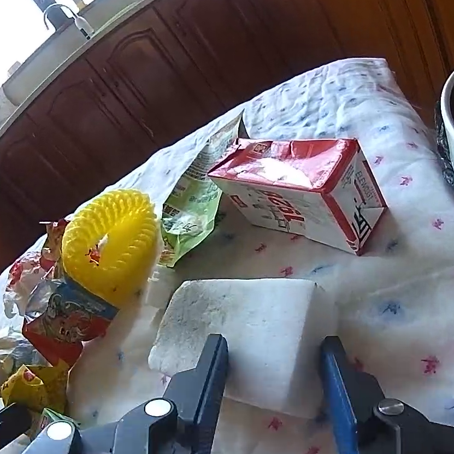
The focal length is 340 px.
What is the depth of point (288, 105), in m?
0.293
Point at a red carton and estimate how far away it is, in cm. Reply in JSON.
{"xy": [307, 194], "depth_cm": 13.8}
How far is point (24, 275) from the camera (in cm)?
27.9
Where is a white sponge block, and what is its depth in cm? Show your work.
Position in the image: (247, 325)
Edge pixels: (230, 398), (260, 279)
Size in pixels = sqrt((260 - 230)^2 + (398 - 279)^2) = 123 px
Physical size: about 4.7 cm
Distance from the camera = focal length * physical size / size in pixels = 340 * 4.7 / 123 = 13.0 cm
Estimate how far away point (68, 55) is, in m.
1.320
